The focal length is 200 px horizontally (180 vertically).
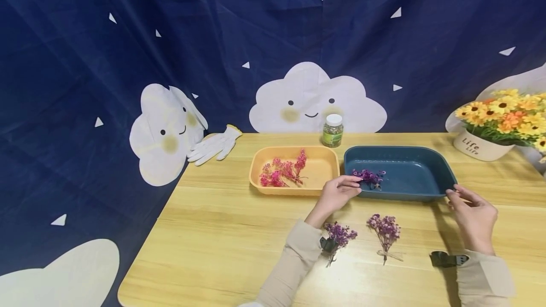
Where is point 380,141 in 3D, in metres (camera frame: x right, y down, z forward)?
(0.335, -0.041, 0.634)

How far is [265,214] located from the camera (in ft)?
1.78

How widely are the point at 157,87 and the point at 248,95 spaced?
27.0 cm

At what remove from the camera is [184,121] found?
0.70m

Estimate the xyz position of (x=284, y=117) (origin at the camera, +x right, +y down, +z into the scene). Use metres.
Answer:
(0.032, -0.142, 0.716)

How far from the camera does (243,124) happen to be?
75.6cm

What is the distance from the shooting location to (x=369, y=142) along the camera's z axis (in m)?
0.64

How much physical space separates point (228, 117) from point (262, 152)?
0.21m

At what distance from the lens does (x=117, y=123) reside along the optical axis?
477mm

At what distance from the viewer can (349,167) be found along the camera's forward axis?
60.1 centimetres

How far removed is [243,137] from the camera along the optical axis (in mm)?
762

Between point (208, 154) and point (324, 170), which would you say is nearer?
point (324, 170)

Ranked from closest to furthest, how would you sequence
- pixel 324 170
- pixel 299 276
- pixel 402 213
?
pixel 299 276
pixel 402 213
pixel 324 170

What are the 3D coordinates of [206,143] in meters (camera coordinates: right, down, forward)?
(-0.263, -0.040, 0.766)

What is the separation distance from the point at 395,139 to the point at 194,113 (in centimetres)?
71.6

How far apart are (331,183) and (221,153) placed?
0.42 m

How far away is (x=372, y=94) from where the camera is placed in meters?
0.60

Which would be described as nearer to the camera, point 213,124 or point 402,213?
point 402,213

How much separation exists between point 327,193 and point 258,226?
0.22 metres

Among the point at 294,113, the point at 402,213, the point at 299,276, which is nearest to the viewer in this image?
the point at 299,276

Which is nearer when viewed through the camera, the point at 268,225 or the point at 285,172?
the point at 268,225

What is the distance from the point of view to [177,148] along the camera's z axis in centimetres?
67.3

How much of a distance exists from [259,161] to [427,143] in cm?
52.1
